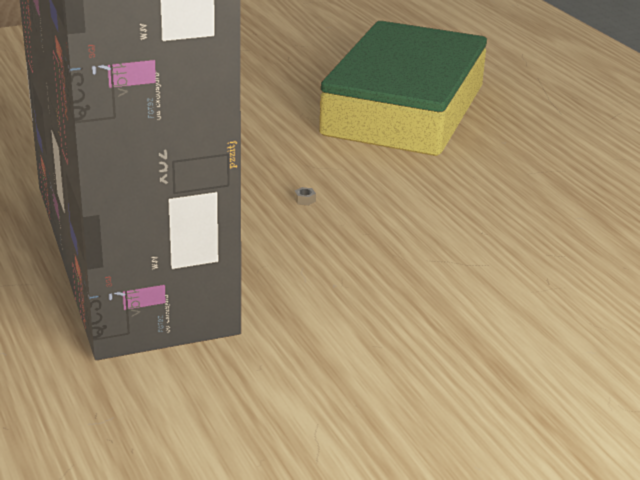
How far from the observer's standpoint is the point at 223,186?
1.467ft

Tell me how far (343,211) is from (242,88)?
16.0 centimetres

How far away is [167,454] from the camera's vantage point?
42.1 cm

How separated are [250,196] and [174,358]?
0.460 feet

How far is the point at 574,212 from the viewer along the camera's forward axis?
1.924 feet

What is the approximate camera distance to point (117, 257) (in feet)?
1.465

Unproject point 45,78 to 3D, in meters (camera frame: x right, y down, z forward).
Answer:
(-0.114, -0.067, 0.483)

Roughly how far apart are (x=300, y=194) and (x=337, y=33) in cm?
24.1

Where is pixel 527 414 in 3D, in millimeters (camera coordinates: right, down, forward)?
(80, 67, 447)

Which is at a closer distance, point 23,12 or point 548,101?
point 23,12

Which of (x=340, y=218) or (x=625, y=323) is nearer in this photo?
(x=625, y=323)

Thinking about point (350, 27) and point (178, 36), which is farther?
point (350, 27)

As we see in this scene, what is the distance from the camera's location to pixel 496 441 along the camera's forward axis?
17.06 inches

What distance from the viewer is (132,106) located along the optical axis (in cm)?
41.8

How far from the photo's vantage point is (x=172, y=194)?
0.441 metres

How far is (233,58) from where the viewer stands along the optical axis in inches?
16.61

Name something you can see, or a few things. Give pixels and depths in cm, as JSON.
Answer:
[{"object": "nut", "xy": [305, 196], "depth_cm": 58.1}]

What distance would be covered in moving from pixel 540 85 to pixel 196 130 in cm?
35.1
